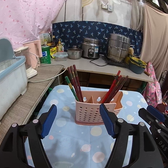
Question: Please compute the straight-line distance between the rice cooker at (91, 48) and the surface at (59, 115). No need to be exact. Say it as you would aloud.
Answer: seventy-nine centimetres

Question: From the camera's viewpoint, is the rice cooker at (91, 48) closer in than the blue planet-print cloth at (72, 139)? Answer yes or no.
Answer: no

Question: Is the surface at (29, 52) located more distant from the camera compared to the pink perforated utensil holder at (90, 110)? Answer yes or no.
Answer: yes

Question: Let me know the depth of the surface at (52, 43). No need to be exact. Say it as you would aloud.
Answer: ninety-seven centimetres

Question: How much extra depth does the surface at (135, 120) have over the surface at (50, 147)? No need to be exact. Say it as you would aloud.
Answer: twelve centimetres

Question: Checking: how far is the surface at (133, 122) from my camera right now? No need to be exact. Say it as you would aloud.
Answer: thirty-two centimetres

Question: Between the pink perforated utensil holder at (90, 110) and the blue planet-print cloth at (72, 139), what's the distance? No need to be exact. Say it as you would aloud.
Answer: fourteen centimetres

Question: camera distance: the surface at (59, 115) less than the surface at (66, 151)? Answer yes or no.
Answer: no

